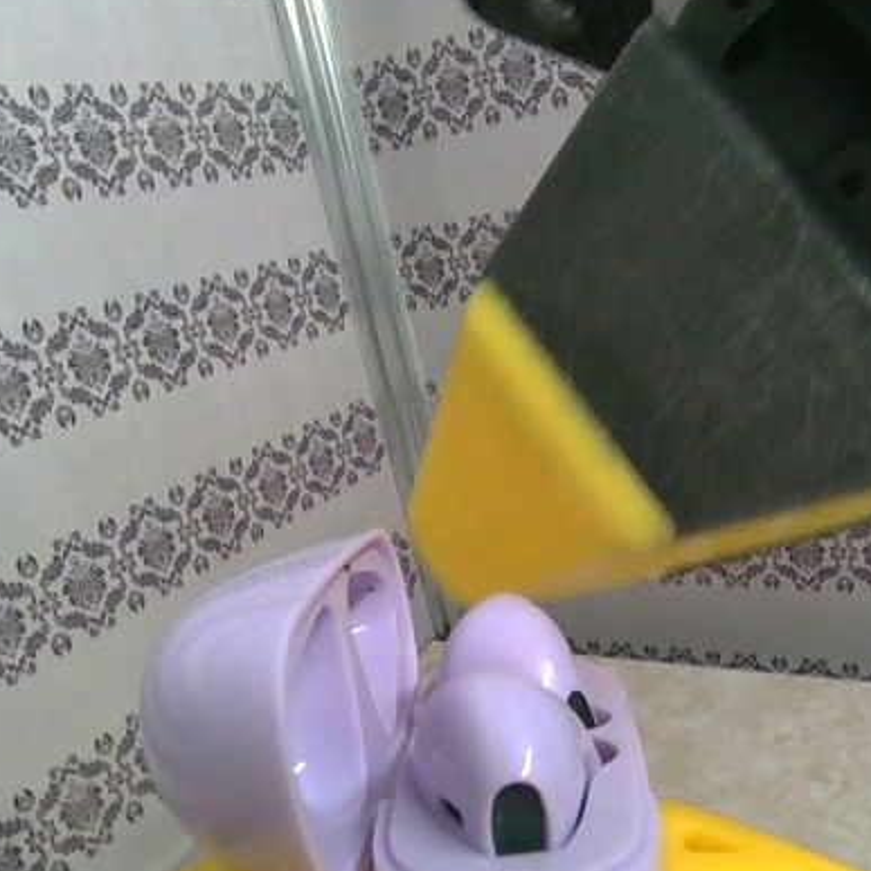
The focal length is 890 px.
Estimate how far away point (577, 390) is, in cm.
9.2
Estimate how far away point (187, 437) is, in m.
0.648
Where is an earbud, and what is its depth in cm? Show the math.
Position in the image: (503, 757)
Opposite edges: (415, 725), (583, 801)
Size in the image = √((583 - 415)² + (801 - 725)²) = 184 px
Physical size ≈ 1.3 cm
Distance from the camera = focal length · physical size / size in the image = 890 · 1.3 / 184 = 6.3 cm
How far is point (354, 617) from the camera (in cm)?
8.2
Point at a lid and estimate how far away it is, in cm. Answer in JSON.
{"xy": [277, 696], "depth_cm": 5.9}
